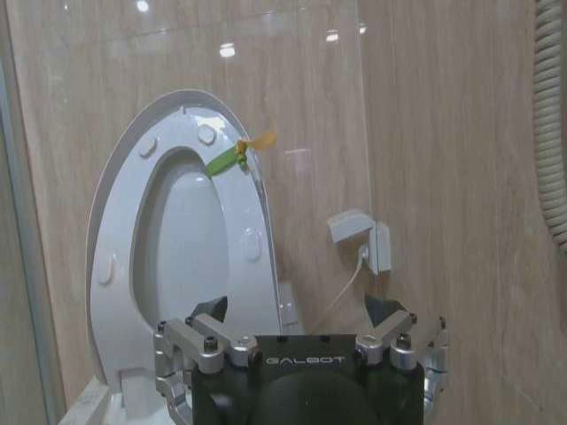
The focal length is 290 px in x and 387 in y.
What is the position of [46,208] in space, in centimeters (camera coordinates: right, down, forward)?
(-77.7, -1.6, 92.4)

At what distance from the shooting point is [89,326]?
0.578 m

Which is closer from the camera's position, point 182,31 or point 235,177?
point 235,177

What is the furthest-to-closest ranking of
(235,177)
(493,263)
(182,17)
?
(182,17), (235,177), (493,263)

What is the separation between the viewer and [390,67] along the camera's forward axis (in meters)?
0.672

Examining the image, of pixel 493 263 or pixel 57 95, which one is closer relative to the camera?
pixel 493 263

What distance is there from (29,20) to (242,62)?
664mm

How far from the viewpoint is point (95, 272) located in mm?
579

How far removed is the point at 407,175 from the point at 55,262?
1.082 m

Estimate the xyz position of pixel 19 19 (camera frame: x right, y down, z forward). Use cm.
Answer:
(-82.4, -45.2, 88.6)

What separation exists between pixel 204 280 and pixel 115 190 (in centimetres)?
23.7

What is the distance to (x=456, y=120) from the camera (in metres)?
0.435

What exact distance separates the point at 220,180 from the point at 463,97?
1.447 feet

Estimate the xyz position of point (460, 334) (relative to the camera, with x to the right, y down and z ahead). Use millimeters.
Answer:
(288, 147, 469)

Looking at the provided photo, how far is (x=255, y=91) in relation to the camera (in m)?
0.898

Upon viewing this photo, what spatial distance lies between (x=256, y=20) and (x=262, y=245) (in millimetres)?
586

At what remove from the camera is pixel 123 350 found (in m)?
0.579

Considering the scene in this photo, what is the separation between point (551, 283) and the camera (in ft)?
0.972

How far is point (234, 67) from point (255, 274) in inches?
21.84

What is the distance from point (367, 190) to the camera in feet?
3.028

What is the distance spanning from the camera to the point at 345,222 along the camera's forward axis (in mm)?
806

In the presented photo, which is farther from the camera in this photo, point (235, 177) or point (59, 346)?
point (59, 346)

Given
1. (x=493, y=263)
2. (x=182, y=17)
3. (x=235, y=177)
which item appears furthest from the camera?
(x=182, y=17)
